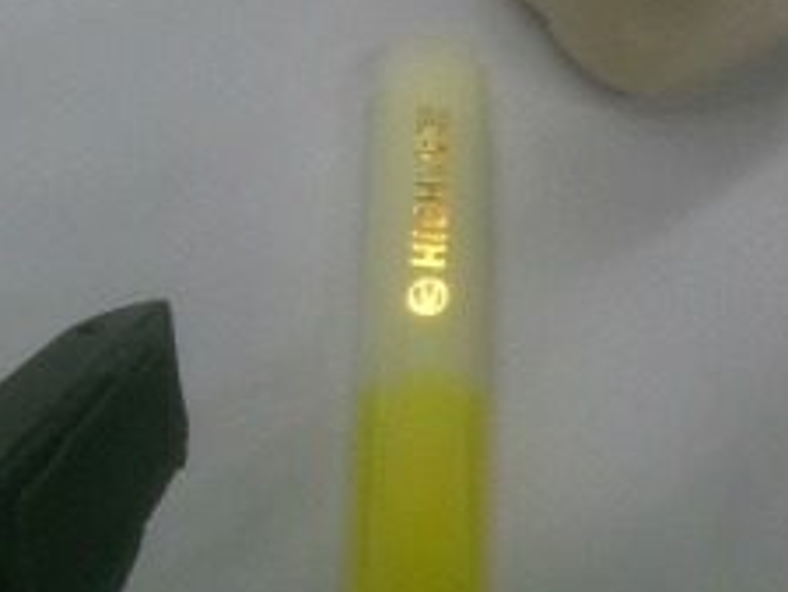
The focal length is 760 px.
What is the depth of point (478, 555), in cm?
13.2
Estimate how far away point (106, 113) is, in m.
0.17
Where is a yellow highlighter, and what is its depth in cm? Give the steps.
Pixel: (425, 327)
Edge pixels: (361, 328), (483, 331)
Size in pixels = √((483 - 361)² + (331 - 328)²) = 122 px
Real size ≈ 2.3 cm
Distance = focal length × real size / size in pixels = 760 × 2.3 / 122 = 14.3 cm
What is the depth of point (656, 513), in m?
0.15
